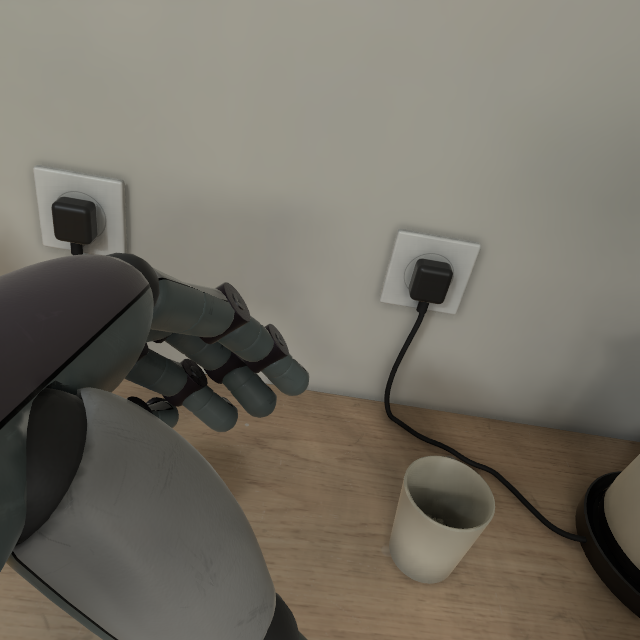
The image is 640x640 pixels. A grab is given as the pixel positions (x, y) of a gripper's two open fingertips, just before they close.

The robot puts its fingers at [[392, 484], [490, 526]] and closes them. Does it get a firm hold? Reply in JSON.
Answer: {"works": true}

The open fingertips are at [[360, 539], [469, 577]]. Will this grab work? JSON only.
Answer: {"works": false, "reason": "slips"}

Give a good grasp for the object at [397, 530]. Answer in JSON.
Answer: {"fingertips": [[391, 487], [489, 541]]}

